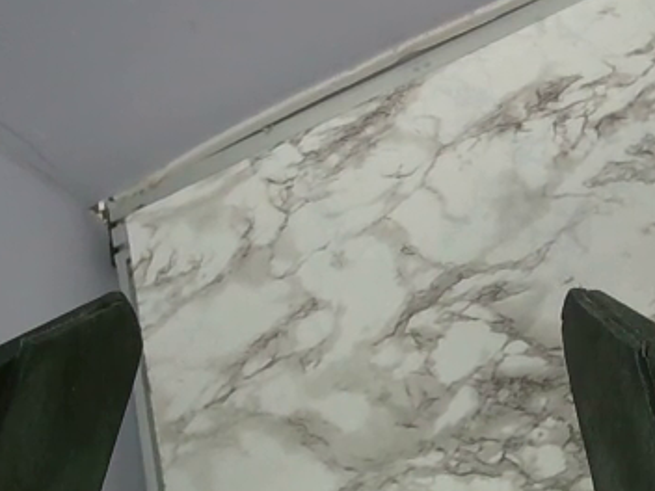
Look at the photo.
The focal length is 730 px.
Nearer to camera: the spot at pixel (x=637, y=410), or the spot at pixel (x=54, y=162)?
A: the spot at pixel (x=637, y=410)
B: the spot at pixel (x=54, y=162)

A

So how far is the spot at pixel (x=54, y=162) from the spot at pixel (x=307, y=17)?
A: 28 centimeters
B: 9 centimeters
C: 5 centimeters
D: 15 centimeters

A

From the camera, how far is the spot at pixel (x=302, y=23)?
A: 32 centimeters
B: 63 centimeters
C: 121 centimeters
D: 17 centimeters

B

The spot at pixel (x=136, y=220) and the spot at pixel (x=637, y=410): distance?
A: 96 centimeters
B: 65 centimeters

B

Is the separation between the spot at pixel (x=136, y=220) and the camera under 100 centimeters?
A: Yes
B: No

A

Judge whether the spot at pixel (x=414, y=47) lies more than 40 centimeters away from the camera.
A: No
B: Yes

B

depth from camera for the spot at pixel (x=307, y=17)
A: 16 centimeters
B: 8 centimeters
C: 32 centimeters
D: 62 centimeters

D

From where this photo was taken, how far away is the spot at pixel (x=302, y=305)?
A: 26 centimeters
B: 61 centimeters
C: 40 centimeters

B

